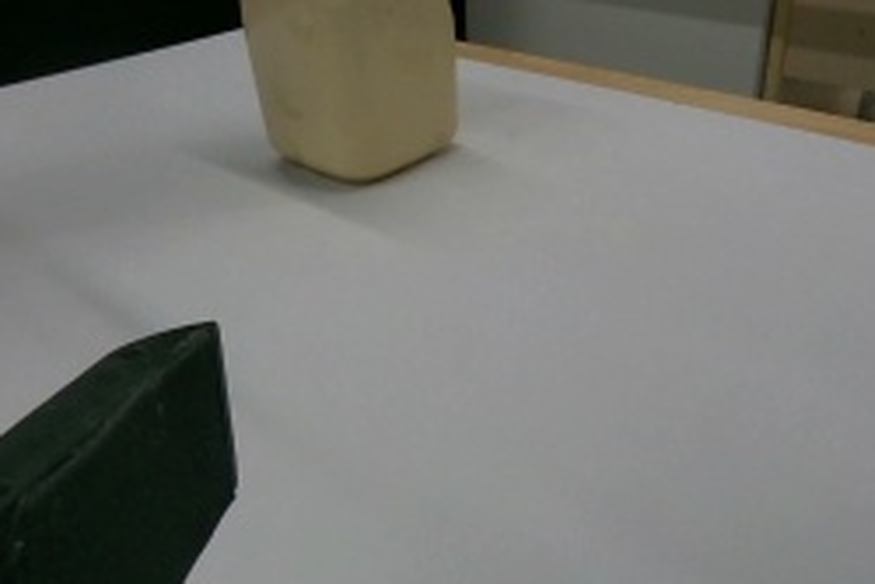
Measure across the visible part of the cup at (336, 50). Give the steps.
True span ~ 9.5 cm
Edges: (254, 60), (453, 38)
Span in pixels = sqrt((453 - 254)**2 + (60 - 38)**2) = 200 px
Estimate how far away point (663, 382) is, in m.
0.239
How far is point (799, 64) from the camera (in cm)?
147.4
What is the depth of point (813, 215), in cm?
33.4
